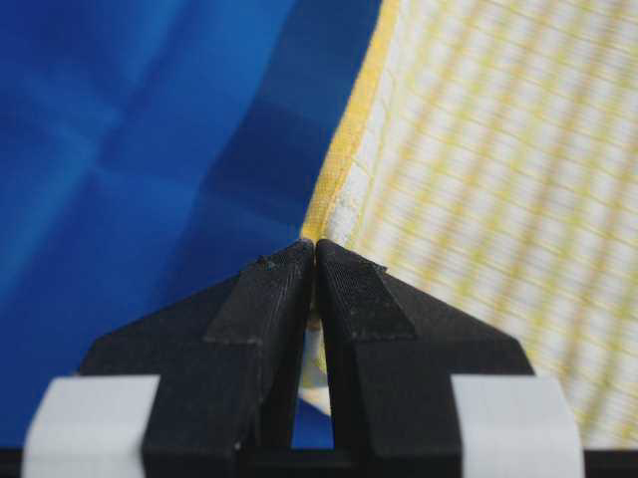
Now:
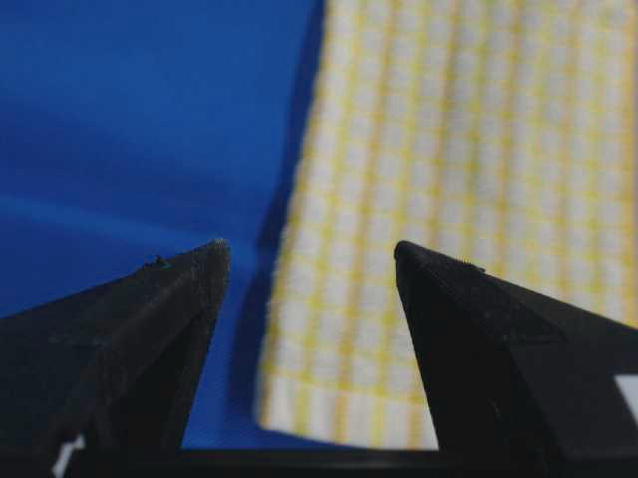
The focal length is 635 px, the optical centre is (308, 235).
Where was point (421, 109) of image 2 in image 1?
out of view
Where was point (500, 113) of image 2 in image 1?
out of view
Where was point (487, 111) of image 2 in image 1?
out of view
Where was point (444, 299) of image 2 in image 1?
on the gripper
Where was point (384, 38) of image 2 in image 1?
out of view
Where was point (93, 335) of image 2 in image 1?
on the gripper
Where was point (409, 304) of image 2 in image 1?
on the gripper
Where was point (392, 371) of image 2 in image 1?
out of view
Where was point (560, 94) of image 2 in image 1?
out of view
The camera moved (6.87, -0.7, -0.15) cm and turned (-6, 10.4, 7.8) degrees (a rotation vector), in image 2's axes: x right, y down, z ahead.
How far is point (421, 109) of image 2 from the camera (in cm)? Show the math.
Same point in image 1: out of view, so can't triangulate
Depth ≈ 25.0 cm
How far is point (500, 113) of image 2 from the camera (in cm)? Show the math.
Same point in image 1: out of view, so can't triangulate
Depth ≈ 25.4 cm
